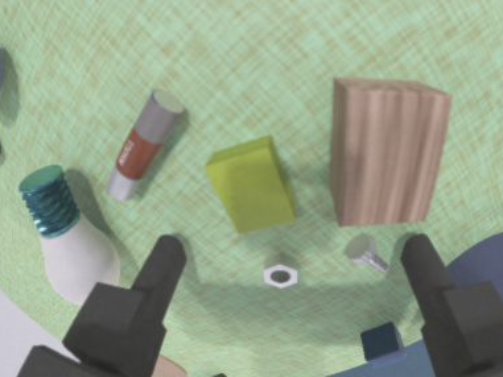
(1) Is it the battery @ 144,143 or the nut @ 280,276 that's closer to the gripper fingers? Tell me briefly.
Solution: The nut, it's closer.
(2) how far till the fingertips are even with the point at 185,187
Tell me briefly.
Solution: Estimated 0.008 metres.
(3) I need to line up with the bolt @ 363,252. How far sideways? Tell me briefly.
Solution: Approximately 0.031 metres right.
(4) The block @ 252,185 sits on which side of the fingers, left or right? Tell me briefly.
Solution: That's left.
